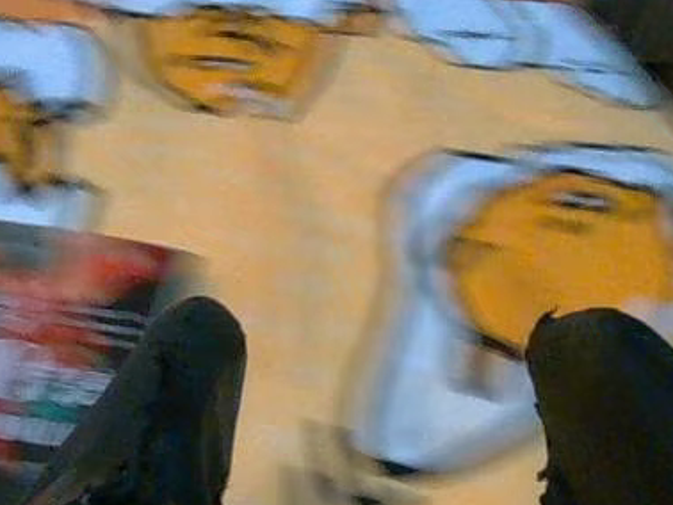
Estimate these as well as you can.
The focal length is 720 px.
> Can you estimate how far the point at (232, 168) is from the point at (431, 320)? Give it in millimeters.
123 mm
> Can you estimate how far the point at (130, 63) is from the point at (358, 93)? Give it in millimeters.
125 mm
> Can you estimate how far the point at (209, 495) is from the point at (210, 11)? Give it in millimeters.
416 mm
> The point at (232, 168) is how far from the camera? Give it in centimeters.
33.8 cm
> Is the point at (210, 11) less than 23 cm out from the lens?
No
